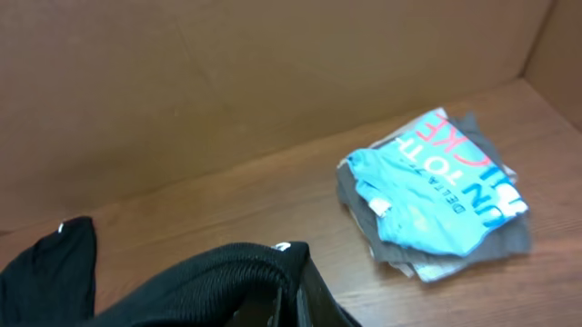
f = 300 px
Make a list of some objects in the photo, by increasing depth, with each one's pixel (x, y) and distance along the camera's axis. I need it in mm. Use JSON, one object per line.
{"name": "gray folded shirt", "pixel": [514, 236], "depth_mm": 465}
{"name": "light blue printed shirt", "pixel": [431, 189], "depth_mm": 483}

